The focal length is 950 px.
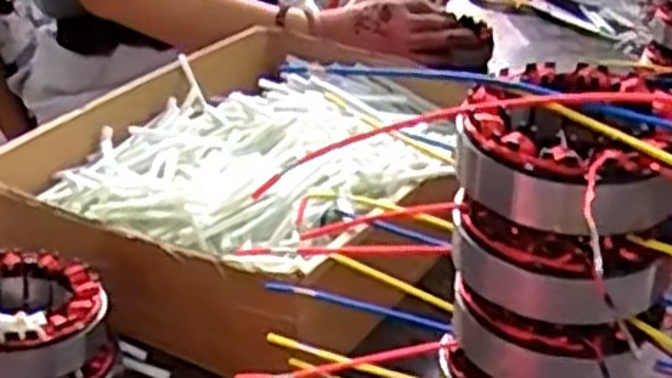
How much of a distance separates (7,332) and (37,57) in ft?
2.41

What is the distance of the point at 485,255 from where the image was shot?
358mm

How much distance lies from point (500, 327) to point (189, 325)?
0.24 metres

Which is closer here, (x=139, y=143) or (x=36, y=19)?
(x=139, y=143)

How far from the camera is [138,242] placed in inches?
21.29

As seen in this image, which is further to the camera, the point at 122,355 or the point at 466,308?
the point at 122,355

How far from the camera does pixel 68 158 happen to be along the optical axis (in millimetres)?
654

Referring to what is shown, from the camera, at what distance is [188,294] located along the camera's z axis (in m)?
0.53

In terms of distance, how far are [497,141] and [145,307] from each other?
30.5cm

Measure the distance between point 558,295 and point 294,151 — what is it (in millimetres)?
304

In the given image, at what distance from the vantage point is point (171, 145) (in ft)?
2.08

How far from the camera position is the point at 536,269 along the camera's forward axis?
0.34 m

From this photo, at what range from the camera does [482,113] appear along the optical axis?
1.142ft

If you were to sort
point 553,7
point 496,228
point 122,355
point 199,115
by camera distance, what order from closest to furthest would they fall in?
1. point 496,228
2. point 122,355
3. point 199,115
4. point 553,7

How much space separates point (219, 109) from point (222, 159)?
9.2 cm

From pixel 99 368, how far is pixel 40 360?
0.155 ft

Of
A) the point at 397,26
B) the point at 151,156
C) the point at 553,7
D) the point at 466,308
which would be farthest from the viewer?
the point at 553,7

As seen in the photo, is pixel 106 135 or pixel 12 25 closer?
pixel 106 135

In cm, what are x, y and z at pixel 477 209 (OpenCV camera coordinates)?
(5.3, 0.8, 35.3)

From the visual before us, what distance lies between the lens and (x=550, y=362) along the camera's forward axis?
367 mm

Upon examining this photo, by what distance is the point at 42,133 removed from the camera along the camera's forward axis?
2.063ft

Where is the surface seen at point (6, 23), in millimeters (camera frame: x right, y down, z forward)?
(-396, -199, 1179)

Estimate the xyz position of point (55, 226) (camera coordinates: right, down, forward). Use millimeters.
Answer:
(-161, 22, 559)
